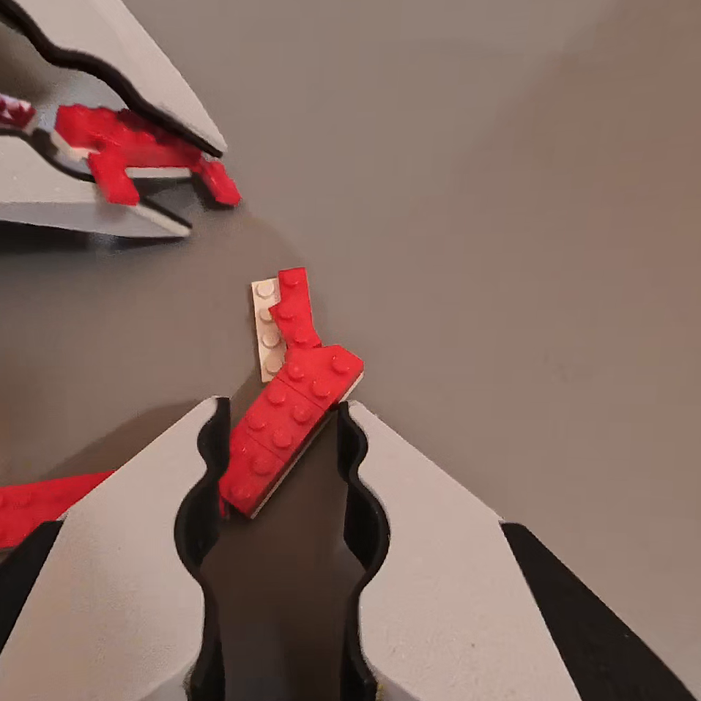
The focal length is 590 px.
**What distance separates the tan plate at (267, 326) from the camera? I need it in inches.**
6.7

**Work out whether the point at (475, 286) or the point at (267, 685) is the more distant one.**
point at (475, 286)

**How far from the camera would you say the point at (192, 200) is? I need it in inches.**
7.6

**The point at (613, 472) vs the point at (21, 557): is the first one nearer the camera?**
No.

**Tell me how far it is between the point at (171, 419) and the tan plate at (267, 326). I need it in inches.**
1.5

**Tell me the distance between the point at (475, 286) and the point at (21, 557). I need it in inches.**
5.4

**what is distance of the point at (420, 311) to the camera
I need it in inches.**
6.9

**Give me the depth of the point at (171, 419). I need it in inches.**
6.3

